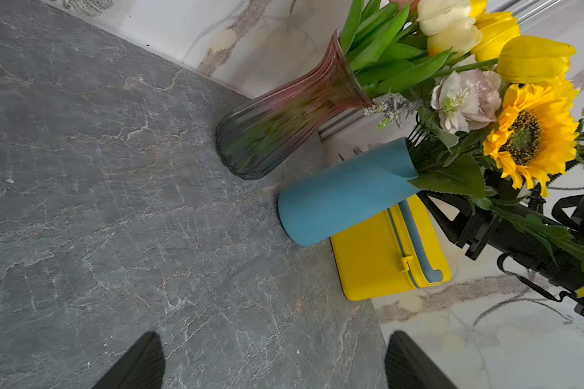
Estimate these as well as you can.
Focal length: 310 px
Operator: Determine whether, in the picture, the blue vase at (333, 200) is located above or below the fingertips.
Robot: In the picture, the blue vase at (333, 200) is above the fingertips.
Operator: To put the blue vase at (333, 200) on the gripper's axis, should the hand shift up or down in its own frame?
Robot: It's down in the gripper's frame.
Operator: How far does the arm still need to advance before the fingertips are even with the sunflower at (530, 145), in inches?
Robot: Looks like 7.5 inches.
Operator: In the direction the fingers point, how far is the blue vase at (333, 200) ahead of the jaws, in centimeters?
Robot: Approximately 31.7 centimeters.
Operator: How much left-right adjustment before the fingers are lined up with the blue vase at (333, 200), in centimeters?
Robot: 9.0 centimeters right, roughly.
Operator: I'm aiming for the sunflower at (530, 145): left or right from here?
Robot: Right, I think.
